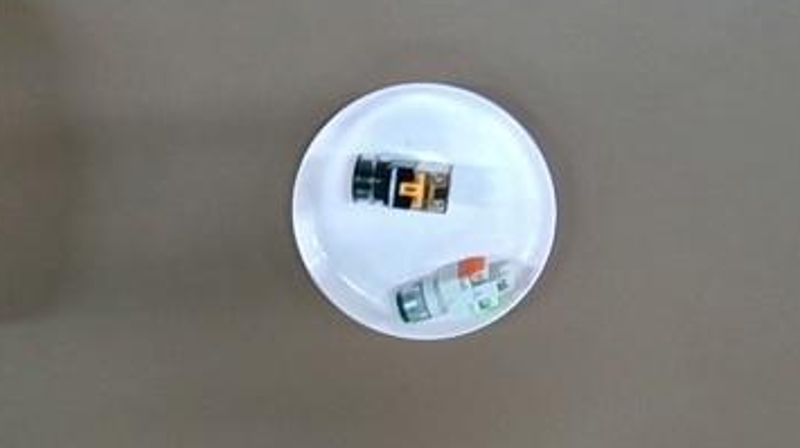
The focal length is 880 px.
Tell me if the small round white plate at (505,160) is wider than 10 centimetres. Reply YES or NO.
YES
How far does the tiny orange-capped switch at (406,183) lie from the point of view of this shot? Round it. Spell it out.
Fifty-nine centimetres
